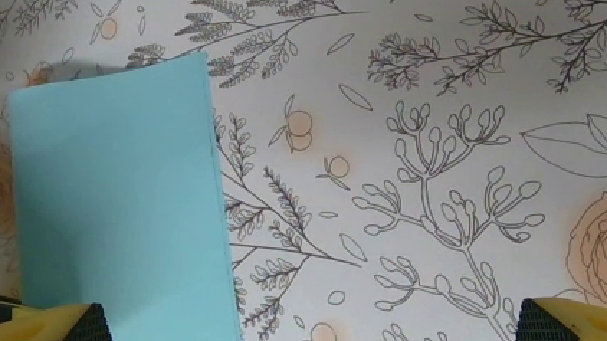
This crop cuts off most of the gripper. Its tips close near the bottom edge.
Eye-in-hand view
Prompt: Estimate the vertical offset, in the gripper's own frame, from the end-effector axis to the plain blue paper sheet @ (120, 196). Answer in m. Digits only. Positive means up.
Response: -0.054

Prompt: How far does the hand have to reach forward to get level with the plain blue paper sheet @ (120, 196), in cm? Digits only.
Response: 12.1

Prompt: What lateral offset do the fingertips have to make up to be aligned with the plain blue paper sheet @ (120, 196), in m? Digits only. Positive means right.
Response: -0.076

